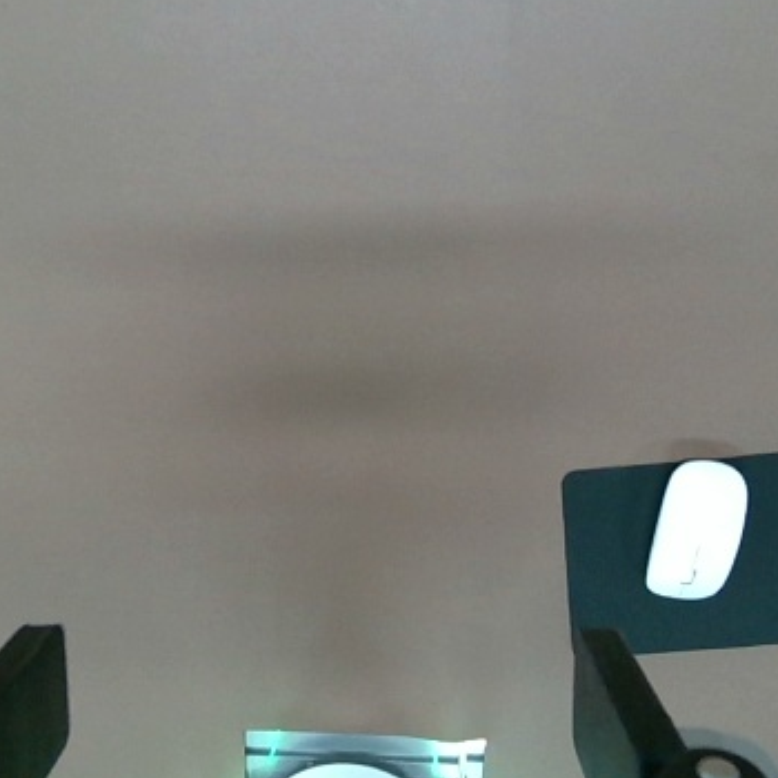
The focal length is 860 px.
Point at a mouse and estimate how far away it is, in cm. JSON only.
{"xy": [707, 494], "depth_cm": 59.5}
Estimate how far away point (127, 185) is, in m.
0.565
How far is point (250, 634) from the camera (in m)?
0.673
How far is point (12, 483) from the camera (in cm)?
64.1
